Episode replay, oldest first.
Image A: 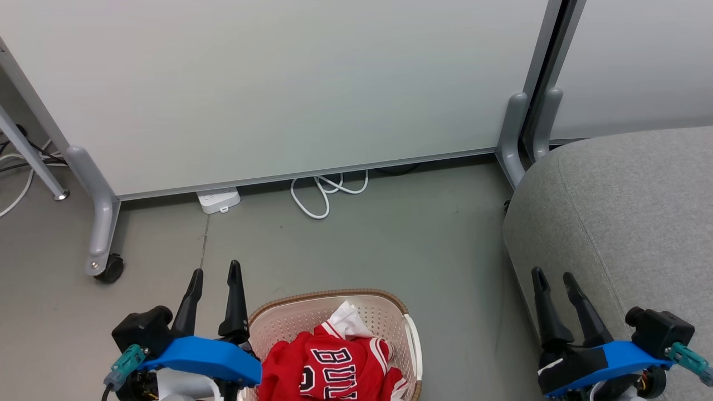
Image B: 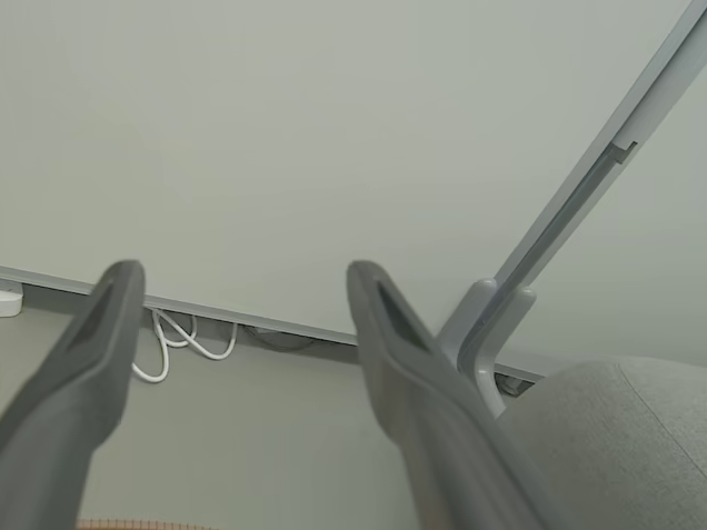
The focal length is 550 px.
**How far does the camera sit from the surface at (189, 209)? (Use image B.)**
69.0 centimetres

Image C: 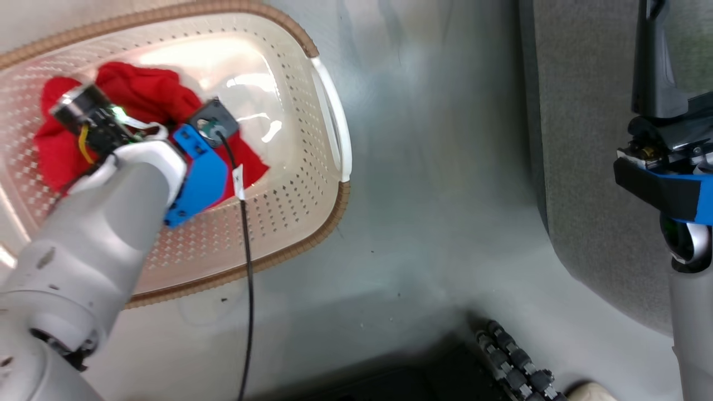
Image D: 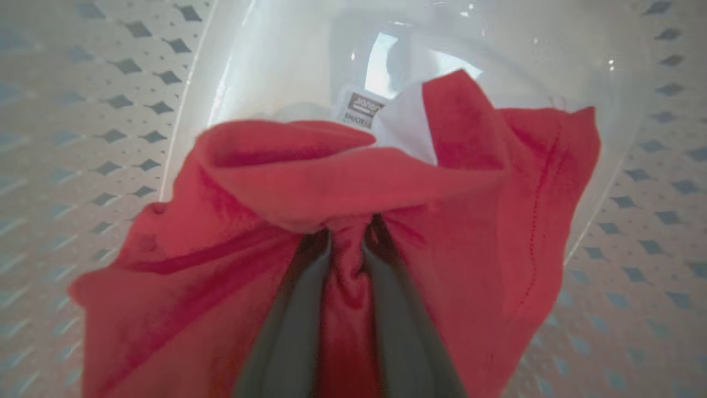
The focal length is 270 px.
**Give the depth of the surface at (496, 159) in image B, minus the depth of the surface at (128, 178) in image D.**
64.3 centimetres

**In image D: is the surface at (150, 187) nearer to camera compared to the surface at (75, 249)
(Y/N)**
N

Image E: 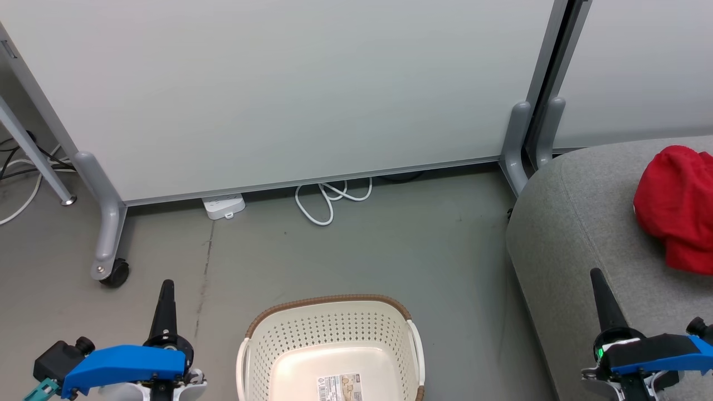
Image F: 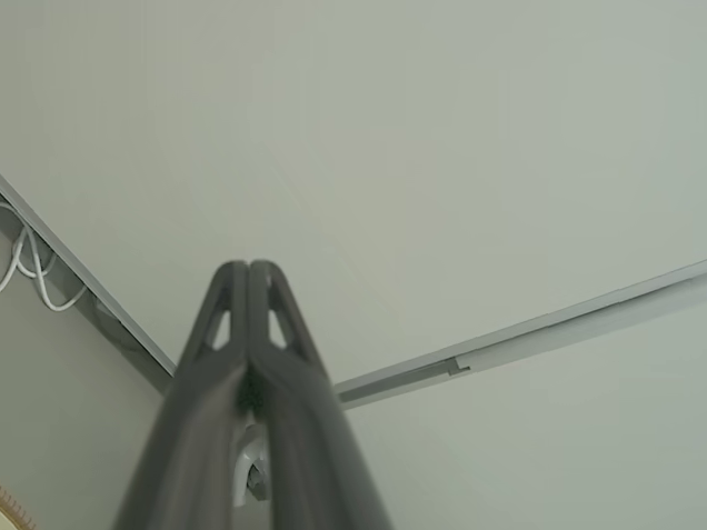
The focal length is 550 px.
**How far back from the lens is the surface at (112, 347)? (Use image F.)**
87.1 centimetres

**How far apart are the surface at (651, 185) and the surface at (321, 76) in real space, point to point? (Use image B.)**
53.1 centimetres

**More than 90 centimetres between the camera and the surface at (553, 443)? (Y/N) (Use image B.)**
N

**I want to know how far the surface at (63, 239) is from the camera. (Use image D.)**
10.4 centimetres

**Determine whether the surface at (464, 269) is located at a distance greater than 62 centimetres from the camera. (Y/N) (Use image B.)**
Y

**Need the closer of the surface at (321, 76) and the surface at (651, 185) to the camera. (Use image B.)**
the surface at (321, 76)

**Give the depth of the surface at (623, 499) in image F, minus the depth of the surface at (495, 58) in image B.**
53.4 centimetres

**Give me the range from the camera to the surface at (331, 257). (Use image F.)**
78.4 centimetres

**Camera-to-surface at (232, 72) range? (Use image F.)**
60.8 centimetres

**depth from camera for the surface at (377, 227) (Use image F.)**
76.1 centimetres

